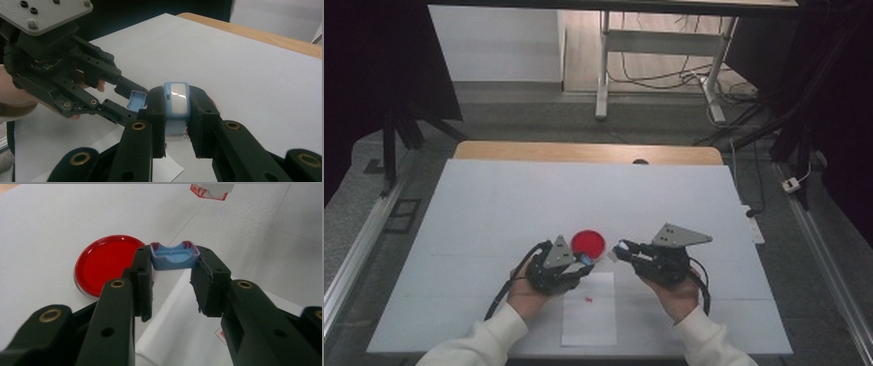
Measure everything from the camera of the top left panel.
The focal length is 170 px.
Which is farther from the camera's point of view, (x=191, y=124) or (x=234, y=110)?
(x=234, y=110)

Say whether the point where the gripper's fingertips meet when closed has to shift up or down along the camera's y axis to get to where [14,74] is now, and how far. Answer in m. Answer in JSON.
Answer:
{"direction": "up", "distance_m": 0.020}

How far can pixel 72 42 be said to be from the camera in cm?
17.0

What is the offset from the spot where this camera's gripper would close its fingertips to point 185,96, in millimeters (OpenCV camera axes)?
(5, -3, -21)

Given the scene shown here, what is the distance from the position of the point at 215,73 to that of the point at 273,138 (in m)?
0.147

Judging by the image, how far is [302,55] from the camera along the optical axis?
318 mm

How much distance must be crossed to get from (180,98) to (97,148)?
178 millimetres

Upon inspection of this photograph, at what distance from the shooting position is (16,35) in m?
0.130

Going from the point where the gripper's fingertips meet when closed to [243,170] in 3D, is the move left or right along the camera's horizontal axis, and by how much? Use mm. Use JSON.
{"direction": "right", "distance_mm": 16}

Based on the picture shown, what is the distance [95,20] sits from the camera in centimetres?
80.2

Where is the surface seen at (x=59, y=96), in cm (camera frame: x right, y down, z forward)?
(-9.0, 0.5, 14.7)

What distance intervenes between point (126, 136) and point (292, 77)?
12.62 inches

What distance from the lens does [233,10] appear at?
1.548 m

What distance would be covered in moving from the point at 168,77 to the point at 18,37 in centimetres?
22.7

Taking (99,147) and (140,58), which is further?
(140,58)

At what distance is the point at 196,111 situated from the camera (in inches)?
3.12

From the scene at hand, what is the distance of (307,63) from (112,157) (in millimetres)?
376

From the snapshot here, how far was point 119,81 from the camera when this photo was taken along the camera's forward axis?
0.610ft

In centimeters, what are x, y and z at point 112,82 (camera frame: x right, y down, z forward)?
(-5.5, -0.9, 19.1)

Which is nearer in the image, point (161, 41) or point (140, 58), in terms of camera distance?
point (140, 58)

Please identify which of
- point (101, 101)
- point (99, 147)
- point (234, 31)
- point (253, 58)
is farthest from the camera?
point (234, 31)

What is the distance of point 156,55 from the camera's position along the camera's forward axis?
0.385m

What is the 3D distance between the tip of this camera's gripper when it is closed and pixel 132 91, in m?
0.075

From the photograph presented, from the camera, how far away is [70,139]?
23.8cm

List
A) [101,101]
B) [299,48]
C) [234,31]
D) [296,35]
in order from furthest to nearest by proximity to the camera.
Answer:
[296,35] > [234,31] > [299,48] > [101,101]

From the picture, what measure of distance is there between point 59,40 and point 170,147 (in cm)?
16.7

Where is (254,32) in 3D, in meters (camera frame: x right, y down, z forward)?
(0.261, -0.163, 0.455)
